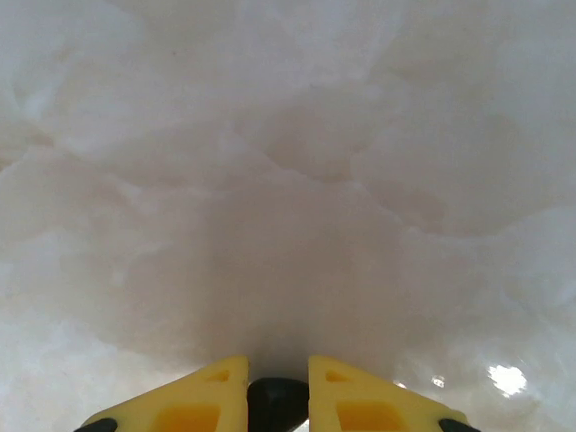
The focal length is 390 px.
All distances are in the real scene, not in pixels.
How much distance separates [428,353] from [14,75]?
0.375 ft

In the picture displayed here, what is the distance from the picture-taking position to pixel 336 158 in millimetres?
85

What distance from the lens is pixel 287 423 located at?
89mm

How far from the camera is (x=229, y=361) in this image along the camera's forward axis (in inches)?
3.35

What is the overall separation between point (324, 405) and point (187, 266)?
0.04m

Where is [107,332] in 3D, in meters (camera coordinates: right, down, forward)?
(-0.046, 0.029, 0.097)

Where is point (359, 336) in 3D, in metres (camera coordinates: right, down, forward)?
(0.017, 0.028, 0.092)

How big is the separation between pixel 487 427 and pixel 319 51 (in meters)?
0.10

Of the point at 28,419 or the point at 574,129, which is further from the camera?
the point at 28,419

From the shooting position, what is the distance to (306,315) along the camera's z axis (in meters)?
0.09

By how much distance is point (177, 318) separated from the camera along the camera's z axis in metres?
0.10

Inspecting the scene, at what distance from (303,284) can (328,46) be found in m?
0.05

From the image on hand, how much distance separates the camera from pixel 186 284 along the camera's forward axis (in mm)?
93

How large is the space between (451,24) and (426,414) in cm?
7.3

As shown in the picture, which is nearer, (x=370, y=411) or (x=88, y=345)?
(x=370, y=411)

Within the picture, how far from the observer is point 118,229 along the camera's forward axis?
0.09 metres

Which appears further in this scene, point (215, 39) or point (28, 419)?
point (28, 419)

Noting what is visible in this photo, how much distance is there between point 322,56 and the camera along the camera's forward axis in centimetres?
8.2

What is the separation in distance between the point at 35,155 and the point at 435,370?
10.7cm

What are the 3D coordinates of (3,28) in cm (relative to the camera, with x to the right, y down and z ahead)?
(-6.3, -4.1, 8.5)

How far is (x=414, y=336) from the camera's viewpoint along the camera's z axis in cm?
9.1
